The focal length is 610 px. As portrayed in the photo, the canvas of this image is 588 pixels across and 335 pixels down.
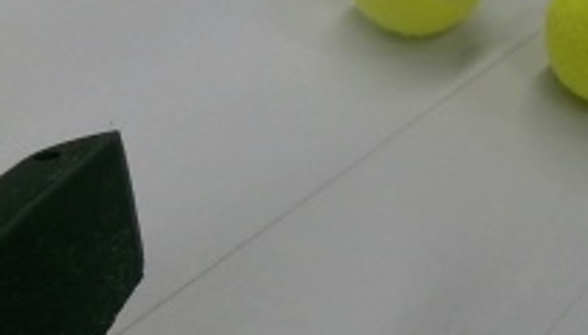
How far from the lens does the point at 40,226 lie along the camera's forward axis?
75mm

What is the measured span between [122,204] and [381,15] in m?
0.194

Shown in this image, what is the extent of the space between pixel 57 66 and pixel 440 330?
0.622 feet

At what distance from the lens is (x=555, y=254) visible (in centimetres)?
19.4

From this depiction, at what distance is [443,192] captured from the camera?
21.5cm

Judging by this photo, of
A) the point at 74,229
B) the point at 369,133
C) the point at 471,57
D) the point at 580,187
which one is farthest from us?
the point at 471,57

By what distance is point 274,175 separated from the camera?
0.224 meters

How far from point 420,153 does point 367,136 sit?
2.2 centimetres

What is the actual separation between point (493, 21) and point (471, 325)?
0.547 feet

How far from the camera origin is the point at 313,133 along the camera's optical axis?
0.238 m

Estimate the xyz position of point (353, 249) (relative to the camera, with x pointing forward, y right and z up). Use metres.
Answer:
(0.200, 0.020, -0.027)

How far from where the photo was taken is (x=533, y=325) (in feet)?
0.579

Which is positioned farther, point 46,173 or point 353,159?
point 353,159

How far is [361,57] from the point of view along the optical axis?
0.887 feet

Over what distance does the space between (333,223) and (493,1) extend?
0.162 meters

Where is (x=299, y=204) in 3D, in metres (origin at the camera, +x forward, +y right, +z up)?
(0.215, 0.003, -0.013)

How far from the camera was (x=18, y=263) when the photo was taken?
0.233 ft

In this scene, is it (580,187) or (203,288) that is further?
(580,187)

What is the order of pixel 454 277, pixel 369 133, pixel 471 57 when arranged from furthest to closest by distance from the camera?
pixel 471 57 → pixel 369 133 → pixel 454 277

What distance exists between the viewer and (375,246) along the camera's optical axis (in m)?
0.200

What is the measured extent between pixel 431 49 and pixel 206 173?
118mm

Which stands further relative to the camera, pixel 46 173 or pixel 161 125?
pixel 161 125

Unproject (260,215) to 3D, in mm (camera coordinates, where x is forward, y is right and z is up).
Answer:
(211, -11, -16)
